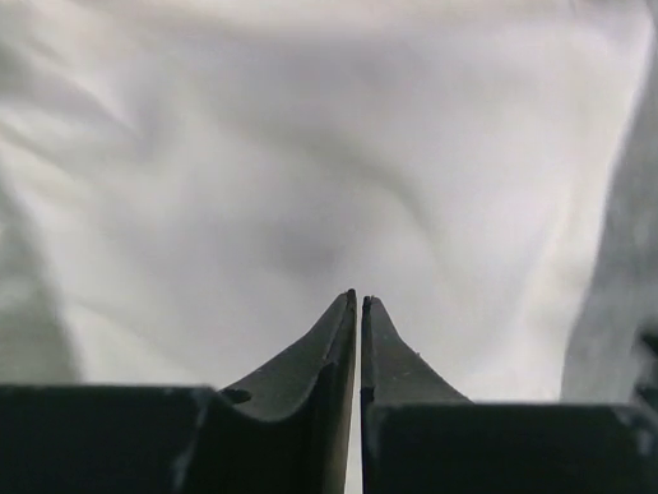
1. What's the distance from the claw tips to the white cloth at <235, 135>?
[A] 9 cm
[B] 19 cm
[A] 9 cm
